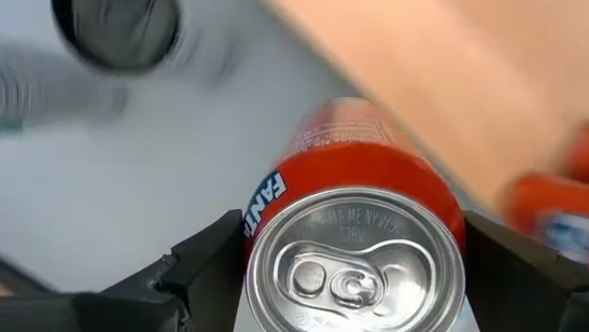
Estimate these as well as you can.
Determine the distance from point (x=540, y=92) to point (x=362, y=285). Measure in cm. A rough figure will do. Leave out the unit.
28
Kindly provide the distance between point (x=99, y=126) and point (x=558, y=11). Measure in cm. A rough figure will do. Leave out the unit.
39
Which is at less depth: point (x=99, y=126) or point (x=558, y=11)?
point (x=558, y=11)
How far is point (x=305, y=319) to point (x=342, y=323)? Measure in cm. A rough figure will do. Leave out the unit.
1
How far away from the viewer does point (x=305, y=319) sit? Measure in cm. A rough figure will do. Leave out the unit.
9
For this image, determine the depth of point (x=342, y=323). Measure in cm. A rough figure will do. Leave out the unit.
9
